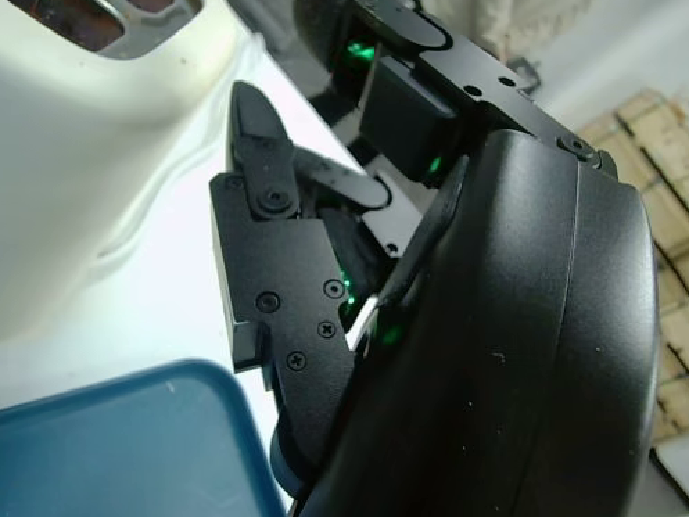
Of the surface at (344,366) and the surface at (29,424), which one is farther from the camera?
the surface at (29,424)
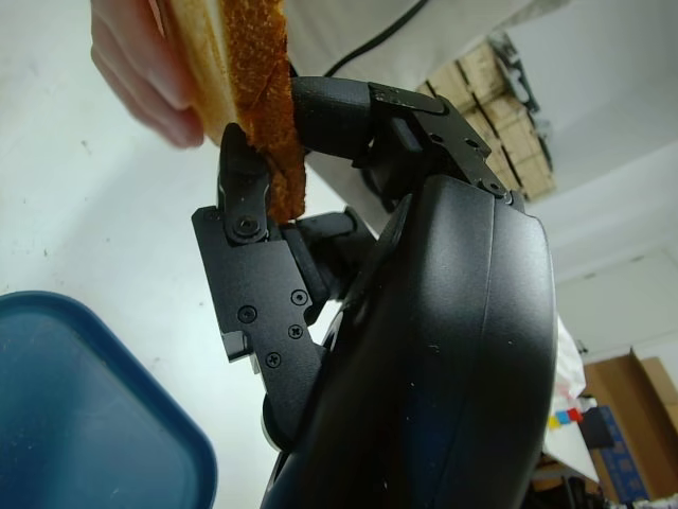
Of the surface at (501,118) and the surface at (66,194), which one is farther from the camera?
the surface at (501,118)
